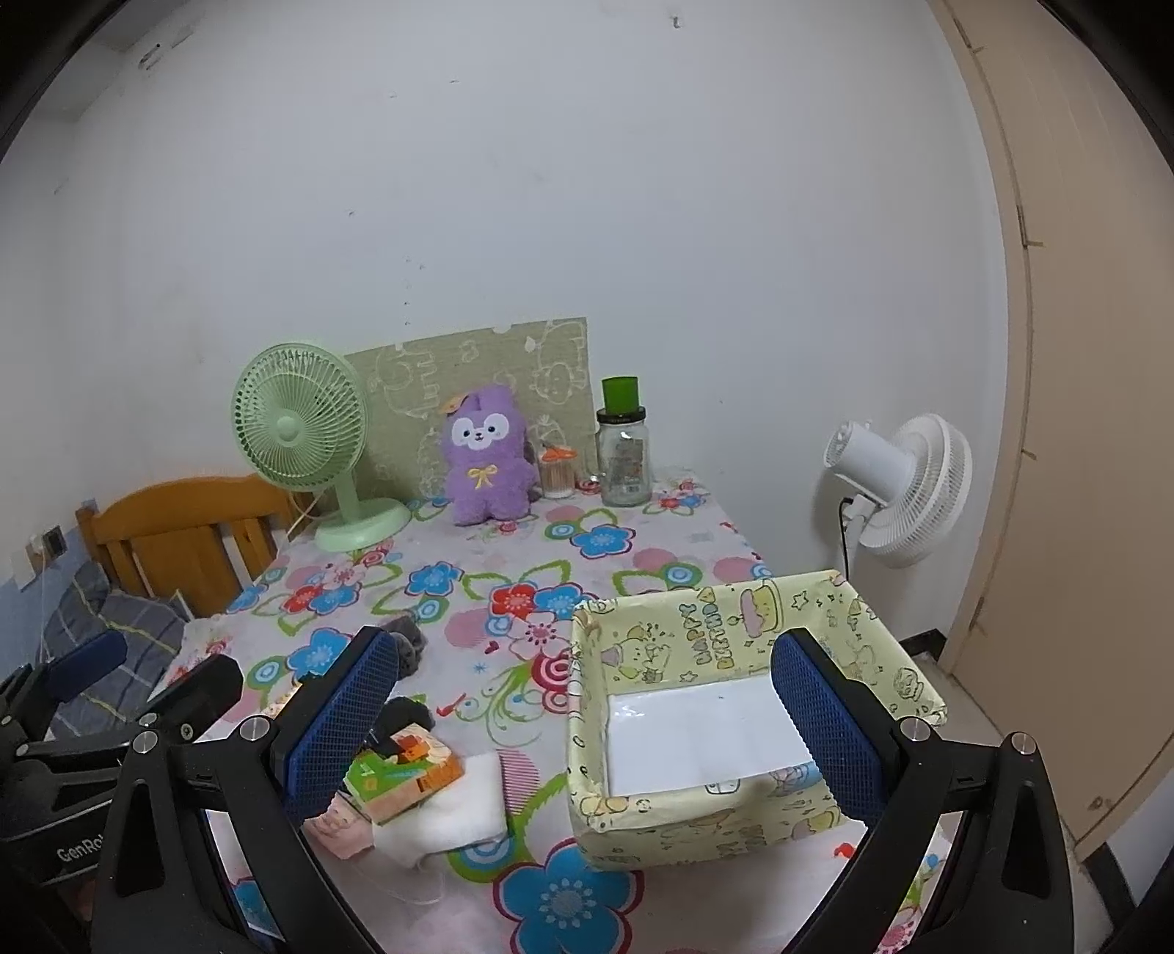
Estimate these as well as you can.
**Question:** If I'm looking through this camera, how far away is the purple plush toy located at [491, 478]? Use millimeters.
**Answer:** Approximately 656 millimeters

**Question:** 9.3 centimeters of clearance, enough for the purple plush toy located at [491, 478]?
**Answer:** No

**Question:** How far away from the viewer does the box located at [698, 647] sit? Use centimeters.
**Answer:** Approximately 30.4 centimeters

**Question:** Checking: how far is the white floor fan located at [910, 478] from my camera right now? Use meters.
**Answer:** Approximately 0.623 meters

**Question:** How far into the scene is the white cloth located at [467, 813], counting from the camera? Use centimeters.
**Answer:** Approximately 22.2 centimeters

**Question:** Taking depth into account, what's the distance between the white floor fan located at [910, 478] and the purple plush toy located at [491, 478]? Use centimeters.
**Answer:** Approximately 69.4 centimeters

